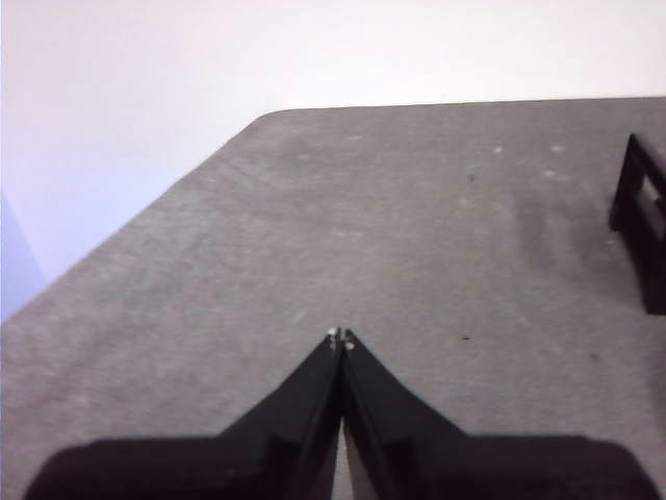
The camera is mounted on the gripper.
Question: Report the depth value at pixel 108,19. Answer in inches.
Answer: Roughly 29.5 inches.

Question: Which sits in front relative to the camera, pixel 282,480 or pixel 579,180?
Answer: Pixel 282,480.

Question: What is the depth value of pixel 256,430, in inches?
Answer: Roughly 3.1 inches.

